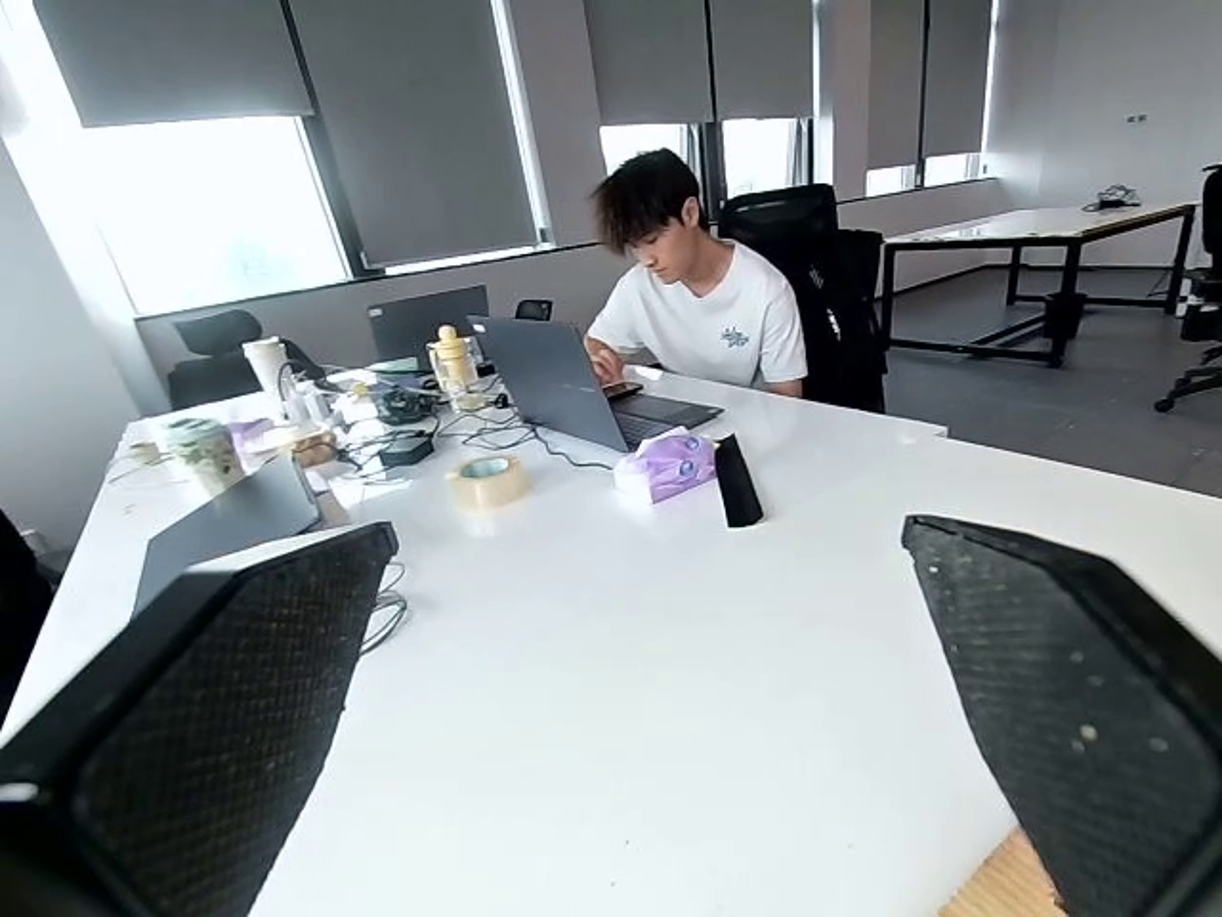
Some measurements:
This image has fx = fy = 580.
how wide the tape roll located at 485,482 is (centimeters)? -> 10.6
